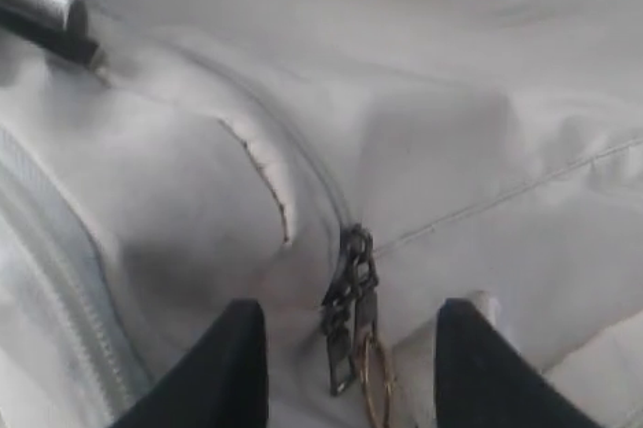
### gripper right or left of the bag seen at (446, 62)?
A) left
B) right
A)

### Picture the gripper moving 4 inches forward the way it points: would its fingertips end up short of the bag seen at (446, 62)?
A) Yes
B) No
A)

